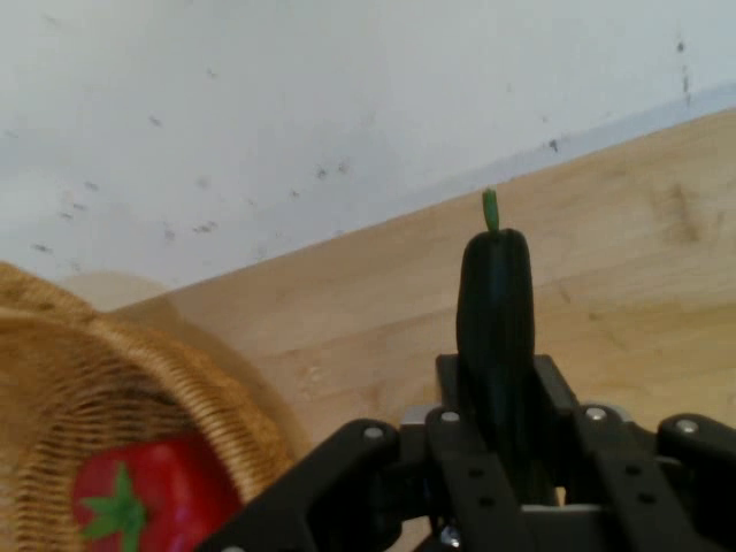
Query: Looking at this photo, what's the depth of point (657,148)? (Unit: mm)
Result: roughly 275 millimetres
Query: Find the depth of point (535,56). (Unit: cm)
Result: roughly 30.6 centimetres
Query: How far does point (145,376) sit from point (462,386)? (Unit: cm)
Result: roughly 24.3 centimetres
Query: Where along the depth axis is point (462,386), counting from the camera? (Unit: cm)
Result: roughly 16.3 centimetres
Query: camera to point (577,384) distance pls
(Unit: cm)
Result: roughly 28.6 centimetres
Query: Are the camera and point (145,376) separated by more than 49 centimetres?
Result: nope
